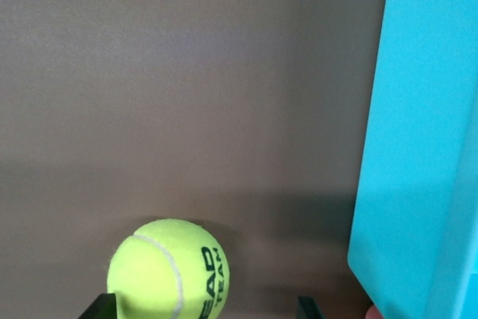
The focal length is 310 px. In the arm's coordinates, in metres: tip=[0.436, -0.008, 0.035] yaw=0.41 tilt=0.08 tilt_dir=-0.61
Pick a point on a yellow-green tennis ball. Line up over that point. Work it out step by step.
Yellow-green tennis ball: pixel (168, 273)
Spot straight below the gripper: (208, 302)
Gap right in the picture ≈ -0.019 m
Gap up in the picture ≈ 0.022 m
Picture right, in the arm's axes = (cos(yaw), sin(yaw)) = (cos(0.41), sin(0.41)) = (0.917, 0.399)
Picture up, in the arm's axes = (-sin(yaw), cos(yaw)) = (-0.399, 0.917)
Move = gap right · picture right + gap up · picture up = -0.019 · (0.917, 0.399) + 0.022 · (-0.399, 0.917) = (-0.026, 0.013) m
Goal = tip + move = (0.436, -0.008) + (-0.026, 0.013) = (0.410, 0.005) m
Length of the move = √((-0.026)² + 0.013²) = 0.029 m
Lined up already (within 0.02 m)? 0.029 ≥ 0.02, so no
